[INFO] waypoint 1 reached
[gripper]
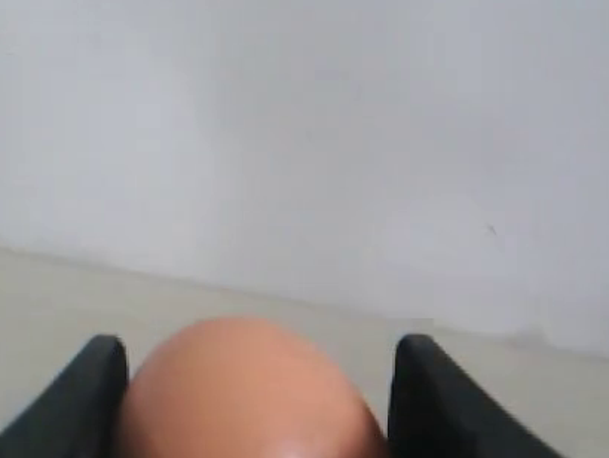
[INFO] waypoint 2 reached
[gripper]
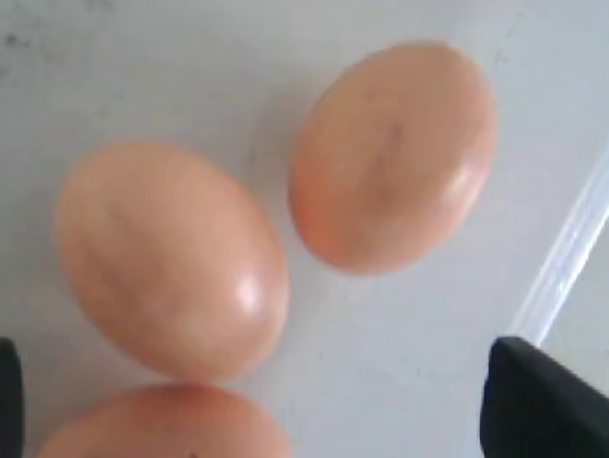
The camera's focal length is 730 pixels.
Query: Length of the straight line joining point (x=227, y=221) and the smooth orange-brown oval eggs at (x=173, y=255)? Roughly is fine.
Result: Close to 12 mm.
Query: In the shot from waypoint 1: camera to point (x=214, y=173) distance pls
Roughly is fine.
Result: Approximately 468 mm.
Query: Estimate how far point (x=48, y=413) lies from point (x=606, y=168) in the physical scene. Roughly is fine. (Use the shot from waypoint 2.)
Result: I get 168 mm.
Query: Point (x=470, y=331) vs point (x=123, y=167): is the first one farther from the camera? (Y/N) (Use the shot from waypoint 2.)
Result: Y.
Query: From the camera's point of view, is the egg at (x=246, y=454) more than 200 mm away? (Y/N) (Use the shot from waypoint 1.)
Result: N.
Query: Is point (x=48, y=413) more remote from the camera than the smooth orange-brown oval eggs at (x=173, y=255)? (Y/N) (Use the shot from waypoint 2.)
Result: Y.
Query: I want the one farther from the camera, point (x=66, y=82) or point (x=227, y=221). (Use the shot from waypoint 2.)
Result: The more distant is point (x=66, y=82).
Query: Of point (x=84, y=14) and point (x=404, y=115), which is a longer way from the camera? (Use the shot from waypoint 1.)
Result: Probably point (x=84, y=14).
